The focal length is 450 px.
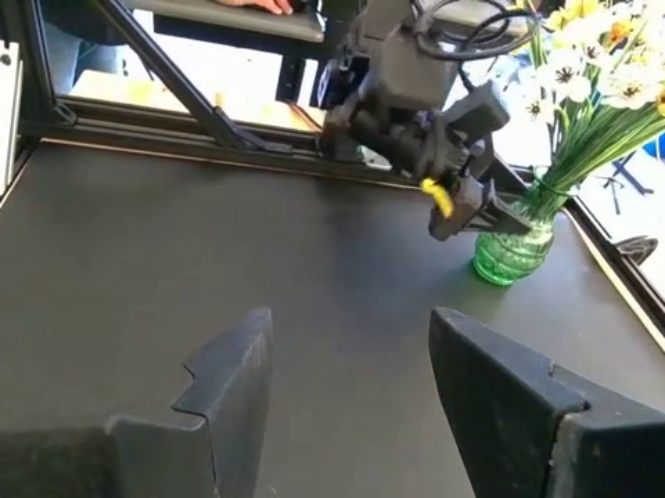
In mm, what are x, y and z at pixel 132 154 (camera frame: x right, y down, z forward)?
(-244, -116, 540)

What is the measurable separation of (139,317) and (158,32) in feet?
2.054

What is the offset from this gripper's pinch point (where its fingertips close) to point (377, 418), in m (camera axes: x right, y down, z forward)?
(0.029, 0.120, 0.259)

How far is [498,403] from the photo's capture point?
76 millimetres

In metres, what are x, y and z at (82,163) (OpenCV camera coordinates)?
(-0.287, -0.098, 0.505)

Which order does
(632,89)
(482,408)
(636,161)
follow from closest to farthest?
(482,408) < (632,89) < (636,161)

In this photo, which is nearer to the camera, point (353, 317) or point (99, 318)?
point (99, 318)

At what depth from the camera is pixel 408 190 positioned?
0.629 meters

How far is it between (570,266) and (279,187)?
1.280 ft

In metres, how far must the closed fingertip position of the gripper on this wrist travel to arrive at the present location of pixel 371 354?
0.314

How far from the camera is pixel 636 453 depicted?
49mm

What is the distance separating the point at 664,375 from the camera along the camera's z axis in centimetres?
48.7

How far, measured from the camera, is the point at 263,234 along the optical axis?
494 millimetres

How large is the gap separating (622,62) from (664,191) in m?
3.350

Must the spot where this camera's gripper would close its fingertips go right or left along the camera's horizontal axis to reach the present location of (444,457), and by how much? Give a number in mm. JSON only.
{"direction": "right", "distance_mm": 81}

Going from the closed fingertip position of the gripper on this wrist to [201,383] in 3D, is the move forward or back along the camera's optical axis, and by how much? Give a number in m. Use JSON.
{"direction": "back", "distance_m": 0.042}

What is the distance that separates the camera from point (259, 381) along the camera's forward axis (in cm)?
8.6

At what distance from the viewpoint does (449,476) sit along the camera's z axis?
34.8 centimetres

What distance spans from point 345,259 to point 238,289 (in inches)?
4.99

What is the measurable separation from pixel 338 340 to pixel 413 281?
0.127 meters

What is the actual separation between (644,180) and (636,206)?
45.9 cm

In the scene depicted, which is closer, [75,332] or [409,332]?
[75,332]

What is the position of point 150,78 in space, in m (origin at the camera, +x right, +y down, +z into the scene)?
(-0.280, -0.262, 0.680)

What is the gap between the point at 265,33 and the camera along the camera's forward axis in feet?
2.625

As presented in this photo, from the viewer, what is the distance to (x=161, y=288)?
1.341 feet

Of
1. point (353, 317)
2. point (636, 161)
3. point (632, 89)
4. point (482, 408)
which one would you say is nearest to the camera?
point (482, 408)

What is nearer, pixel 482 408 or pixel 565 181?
pixel 482 408
